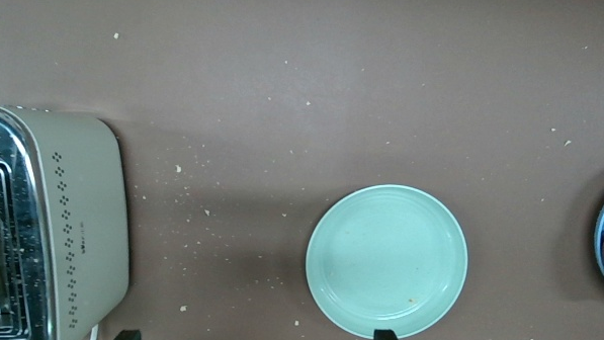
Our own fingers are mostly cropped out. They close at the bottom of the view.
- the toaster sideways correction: 7.6 inches left
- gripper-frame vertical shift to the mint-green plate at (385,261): 2.3 inches down
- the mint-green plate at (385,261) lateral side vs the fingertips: Right
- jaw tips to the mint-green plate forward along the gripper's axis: 13.1 inches
